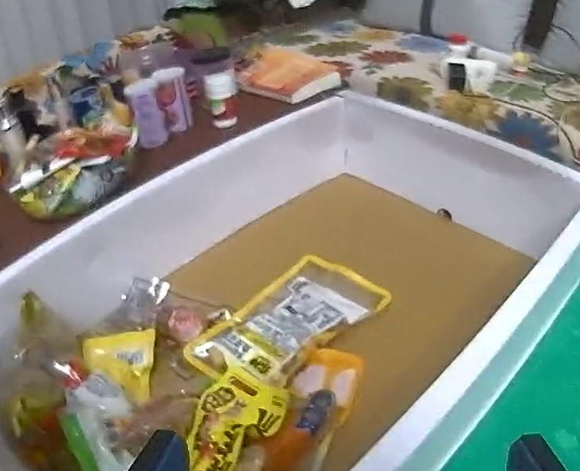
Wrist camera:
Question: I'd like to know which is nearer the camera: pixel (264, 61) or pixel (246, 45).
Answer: Pixel (264, 61)

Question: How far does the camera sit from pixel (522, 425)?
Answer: 0.307 m

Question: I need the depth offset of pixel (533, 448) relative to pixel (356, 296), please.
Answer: -0.334 m

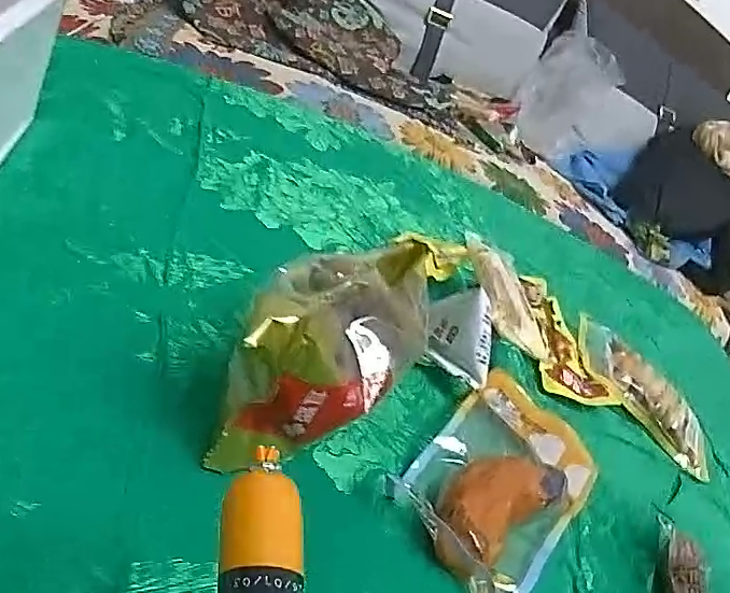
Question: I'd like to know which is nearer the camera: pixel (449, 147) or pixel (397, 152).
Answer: Pixel (397, 152)

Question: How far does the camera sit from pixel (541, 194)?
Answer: 1.147 m

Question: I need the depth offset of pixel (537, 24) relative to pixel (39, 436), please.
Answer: 1.165 m

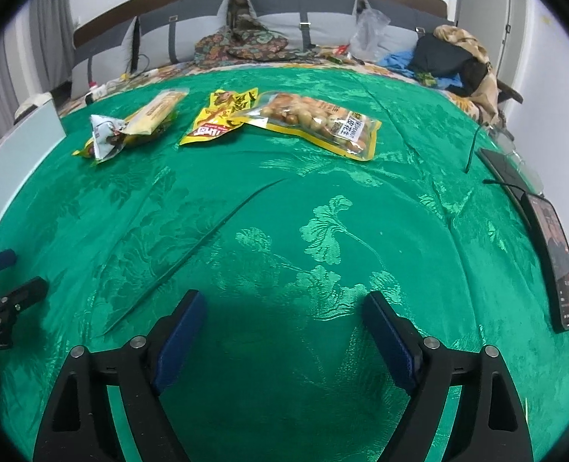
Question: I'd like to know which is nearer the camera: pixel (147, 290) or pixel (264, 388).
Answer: Pixel (264, 388)

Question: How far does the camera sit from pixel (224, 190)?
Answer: 0.169 m

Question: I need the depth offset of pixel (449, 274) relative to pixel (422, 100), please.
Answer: -0.208 m

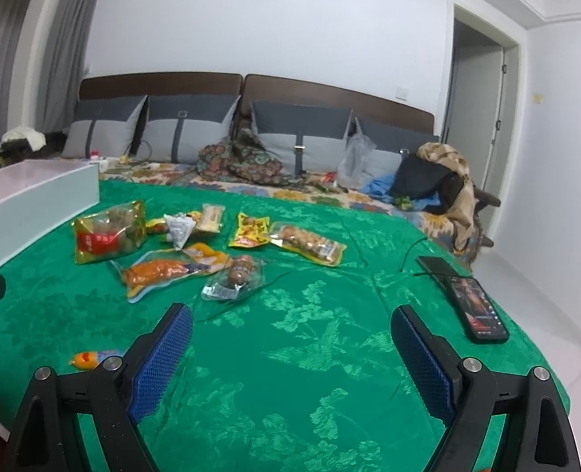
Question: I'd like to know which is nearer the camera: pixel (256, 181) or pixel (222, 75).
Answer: Pixel (256, 181)

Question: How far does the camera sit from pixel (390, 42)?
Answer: 1.423 m

